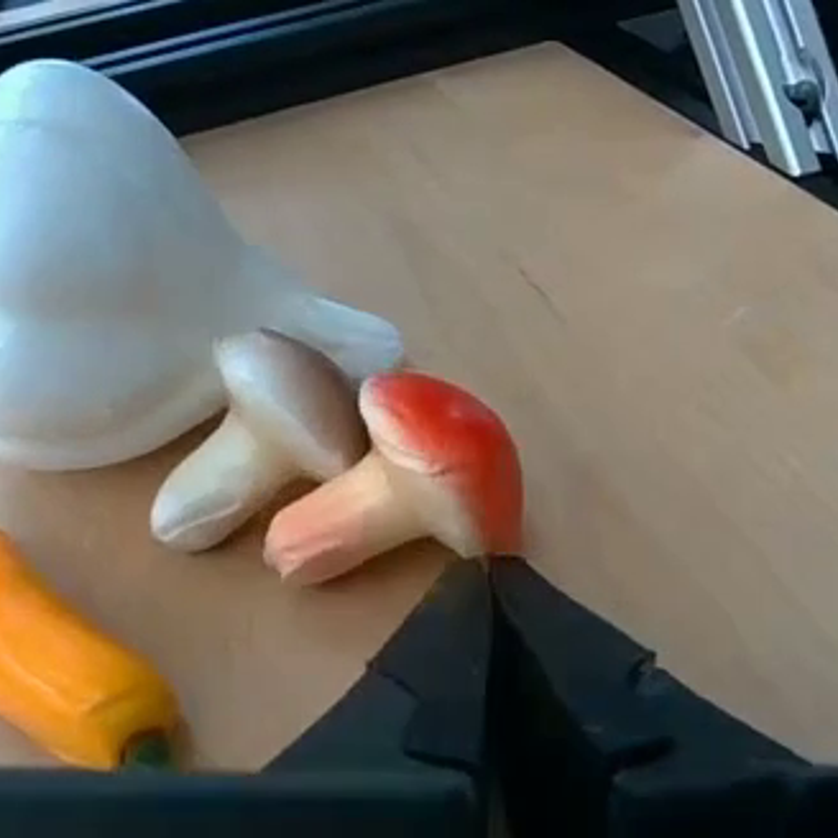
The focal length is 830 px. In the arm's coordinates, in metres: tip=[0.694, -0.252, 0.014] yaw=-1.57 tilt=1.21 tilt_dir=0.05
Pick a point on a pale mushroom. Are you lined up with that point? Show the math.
Pale mushroom: at (246, 440)
Where the gripper would land if lowered vertically: (486, 613)
Offset right in the image ≈ -0.030 m
Offset up in the image ≈ 0.019 m
Image right, in the arm's axes = (cos(yaw), sin(yaw)) = (cos(-1.57), sin(-1.57)) = (0.001, -1.000)
Image up, in the arm's axes = (-sin(yaw), cos(yaw)) = (1.000, 0.001)
Move = offset right * image right + offset up * image up = -0.030 * (0.001, -1.000) + 0.019 * (1.000, 0.001) = (0.019, 0.030) m
Target = tip + move = (0.694, -0.252) + (0.019, 0.030) = (0.713, -0.222) m
Length of the move = sqrt(0.019^2 + 0.030^2) = 0.036 m
Lined up (within 0.02 m)? 0.036 >= 0.02, so no
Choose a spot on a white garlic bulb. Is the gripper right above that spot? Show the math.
White garlic bulb: at (72, 302)
Where the gripper would land if lowered vertically: (486, 613)
Offset right in the image ≈ -0.052 m
Offset up in the image ≈ 0.030 m
Image right, in the arm's axes = (cos(yaw), sin(yaw)) = (cos(-1.57), sin(-1.57)) = (0.001, -1.000)
Image up, in the arm's axes = (-sin(yaw), cos(yaw)) = (1.000, 0.001)
Move = offset right * image right + offset up * image up = -0.052 * (0.001, -1.000) + 0.030 * (1.000, 0.001) = (0.030, 0.052) m
Target = tip + move = (0.694, -0.252) + (0.030, 0.052) = (0.724, -0.200) m
Length of the move = sqrt(0.030^2 + 0.052^2) = 0.060 m
Lined up (within 0.02 m)? 0.060 >= 0.02, so no
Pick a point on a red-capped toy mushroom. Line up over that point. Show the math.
Red-capped toy mushroom: at (402, 486)
Where the gripper would land if lowered vertically: (486, 613)
Offset right in the image ≈ -0.008 m
Offset up in the image ≈ 0.006 m
Image right, in the arm's axes = (cos(yaw), sin(yaw)) = (cos(-1.57), sin(-1.57)) = (0.001, -1.000)
Image up, in the arm's axes = (-sin(yaw), cos(yaw)) = (1.000, 0.001)
Move = offset right * image right + offset up * image up = -0.008 * (0.001, -1.000) + 0.006 * (1.000, 0.001) = (0.006, 0.008) m
Target = tip + move = (0.694, -0.252) + (0.006, 0.008) = (0.700, -0.244) m
Length of the move = sqrt(0.006^2 + 0.008^2) = 0.010 m
Lined up before moving (within 0.02 m)? 0.010 < 0.02, so yes
